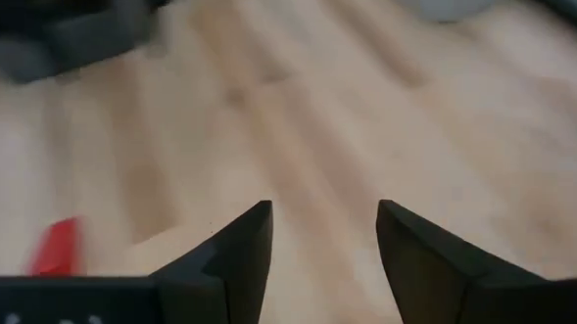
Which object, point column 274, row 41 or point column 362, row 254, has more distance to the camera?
My answer is point column 274, row 41.
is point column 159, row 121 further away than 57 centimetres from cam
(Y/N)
N.
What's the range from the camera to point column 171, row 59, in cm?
Close to 40.0 centimetres.
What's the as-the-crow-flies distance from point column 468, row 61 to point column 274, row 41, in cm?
Best guess: 23.0 centimetres.
